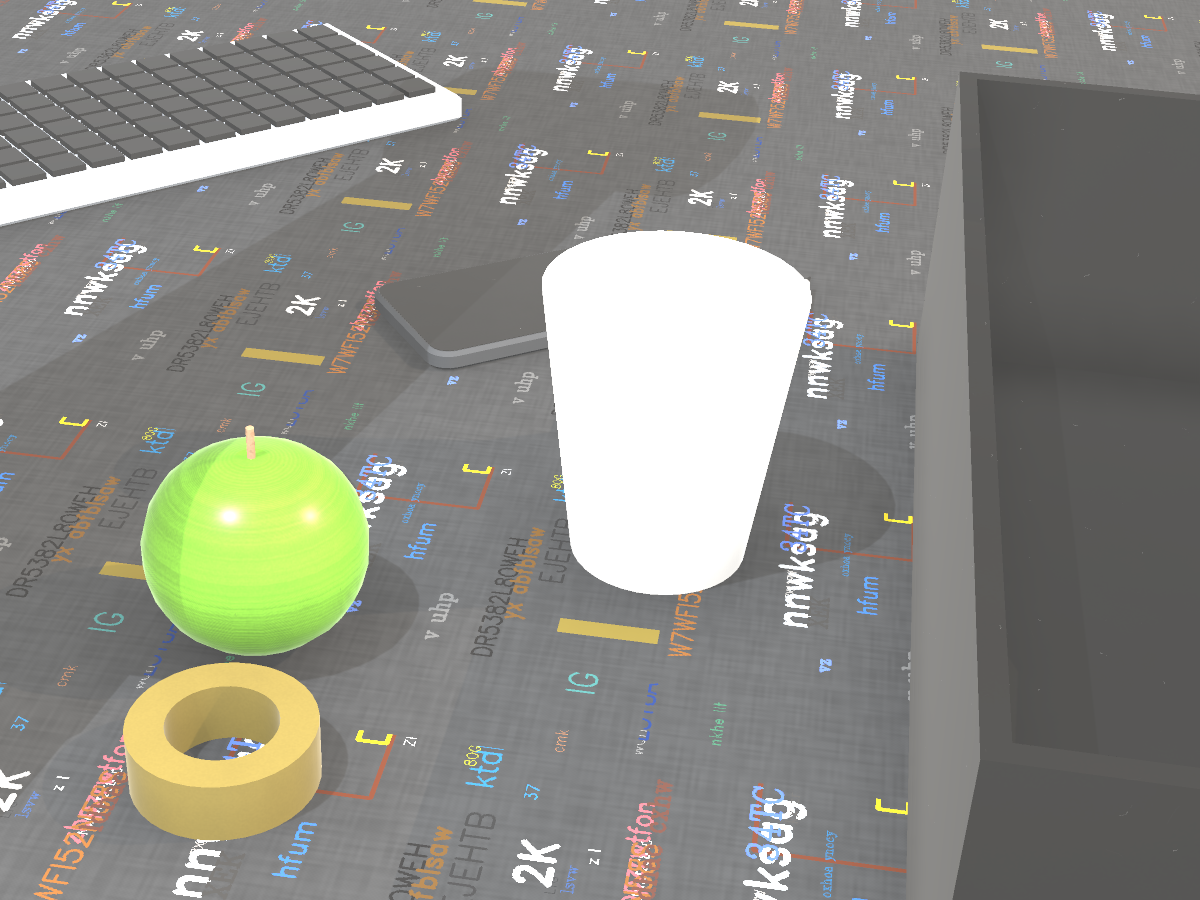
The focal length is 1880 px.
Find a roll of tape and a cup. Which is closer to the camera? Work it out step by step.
Roll of tape: at (230, 784), depth: about 50.2 cm
Cup: at (668, 410), depth: about 56.9 cm
Compare the depths: 50.2 < 56.9
Closer to the camera: roll of tape
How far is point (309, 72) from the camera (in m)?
0.964
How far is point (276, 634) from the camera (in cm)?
55.4
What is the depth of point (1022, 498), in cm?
67.2
